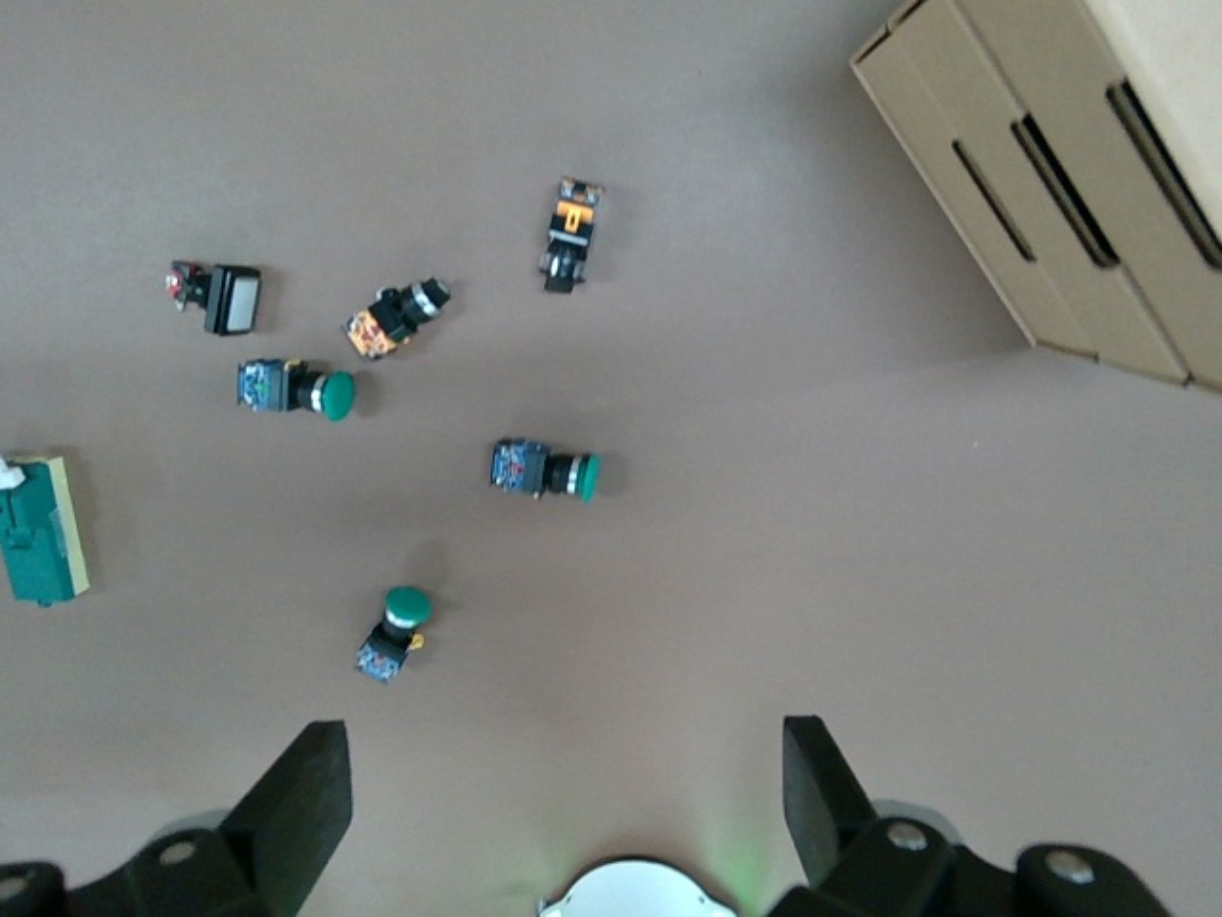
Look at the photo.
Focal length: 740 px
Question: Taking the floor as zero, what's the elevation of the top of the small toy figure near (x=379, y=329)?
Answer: 2.6 cm

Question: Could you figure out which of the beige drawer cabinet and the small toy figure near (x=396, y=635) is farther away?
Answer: the small toy figure

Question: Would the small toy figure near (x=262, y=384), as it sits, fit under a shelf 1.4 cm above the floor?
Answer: no

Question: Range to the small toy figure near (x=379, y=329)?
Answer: 53.2 cm

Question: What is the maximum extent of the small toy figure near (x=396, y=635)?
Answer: 8.4 cm

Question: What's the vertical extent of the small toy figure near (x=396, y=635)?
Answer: 3.1 cm

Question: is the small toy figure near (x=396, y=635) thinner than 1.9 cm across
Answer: no

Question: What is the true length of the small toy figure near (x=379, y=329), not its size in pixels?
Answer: 7.6 cm

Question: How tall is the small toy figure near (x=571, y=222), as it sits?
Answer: 3.3 cm

